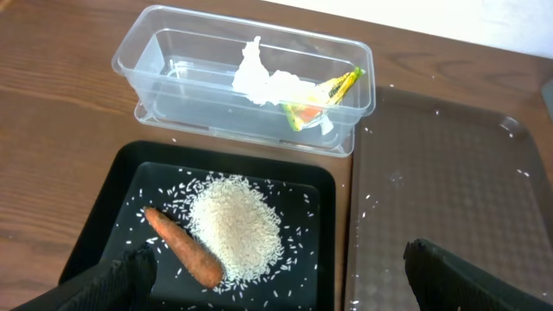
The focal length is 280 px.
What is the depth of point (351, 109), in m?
0.331
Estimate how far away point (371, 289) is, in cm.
32.9
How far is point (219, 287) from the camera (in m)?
0.314
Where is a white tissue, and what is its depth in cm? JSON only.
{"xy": [258, 78], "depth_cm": 43.0}
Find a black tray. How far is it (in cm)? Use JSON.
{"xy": [113, 207], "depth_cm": 33.5}
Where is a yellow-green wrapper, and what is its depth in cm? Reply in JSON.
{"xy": [333, 89], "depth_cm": 41.8}
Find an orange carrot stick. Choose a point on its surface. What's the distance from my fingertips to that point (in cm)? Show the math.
Where the fingertips would meet: pixel (275, 255), depth ≈ 9.5 cm
Orange carrot stick: pixel (181, 247), depth ≈ 30.7 cm
Ahead = object depth − fingertip depth = 30.7 − 9.5 = 21.2 cm
Right of the fingertips ≈ -10.6 cm
Down from the fingertips ≈ 6.7 cm
Total distance = √(ahead² + right² + down²) = √(21.2² + (-10.6)² + 6.7²) = 24.6 cm
